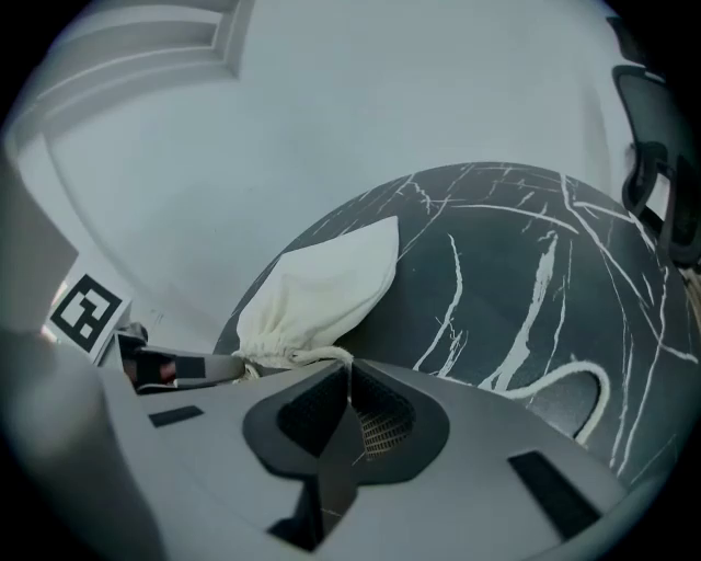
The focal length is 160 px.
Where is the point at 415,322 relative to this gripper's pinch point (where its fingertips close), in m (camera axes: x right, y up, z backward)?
(0.066, 0.014, -0.034)

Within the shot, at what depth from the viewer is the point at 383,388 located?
0.07 meters

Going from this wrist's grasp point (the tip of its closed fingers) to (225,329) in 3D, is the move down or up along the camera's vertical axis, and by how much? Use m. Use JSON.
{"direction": "down", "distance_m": 0.072}

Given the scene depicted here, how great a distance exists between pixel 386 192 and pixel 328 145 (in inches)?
21.38

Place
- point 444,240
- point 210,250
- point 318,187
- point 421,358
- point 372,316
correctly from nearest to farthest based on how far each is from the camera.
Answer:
point 421,358, point 372,316, point 444,240, point 210,250, point 318,187

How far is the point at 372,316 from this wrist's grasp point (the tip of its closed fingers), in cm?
7.1

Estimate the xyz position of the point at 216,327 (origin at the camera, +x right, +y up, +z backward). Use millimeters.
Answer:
(-427, -152, -430)

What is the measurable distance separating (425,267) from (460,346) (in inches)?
3.76

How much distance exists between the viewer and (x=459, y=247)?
170mm

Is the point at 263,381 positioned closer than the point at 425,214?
Yes

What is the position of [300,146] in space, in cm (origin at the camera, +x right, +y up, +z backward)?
(-26.5, 71.0, -71.9)

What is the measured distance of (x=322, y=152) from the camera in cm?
71.6

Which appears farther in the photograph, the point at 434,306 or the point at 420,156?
the point at 420,156

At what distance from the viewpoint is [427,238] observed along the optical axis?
208 mm

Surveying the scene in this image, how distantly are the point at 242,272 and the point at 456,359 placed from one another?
24.86 inches

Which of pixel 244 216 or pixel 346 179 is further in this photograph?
pixel 346 179

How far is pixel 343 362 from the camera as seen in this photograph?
10.1cm

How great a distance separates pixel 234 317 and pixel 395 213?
44.3 centimetres

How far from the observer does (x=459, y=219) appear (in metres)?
0.20

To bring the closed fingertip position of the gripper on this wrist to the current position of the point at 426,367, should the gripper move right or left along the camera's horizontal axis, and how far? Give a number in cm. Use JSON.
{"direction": "right", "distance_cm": 6.5}

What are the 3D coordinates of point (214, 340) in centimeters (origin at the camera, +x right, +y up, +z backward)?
(-43.1, -19.3, -41.7)

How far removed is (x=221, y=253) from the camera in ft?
1.56

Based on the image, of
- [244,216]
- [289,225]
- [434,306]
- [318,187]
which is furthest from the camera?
[318,187]

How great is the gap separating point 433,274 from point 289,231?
703 mm

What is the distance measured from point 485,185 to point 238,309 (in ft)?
2.00

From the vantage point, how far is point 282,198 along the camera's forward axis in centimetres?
70.4

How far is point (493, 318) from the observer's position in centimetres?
10.5
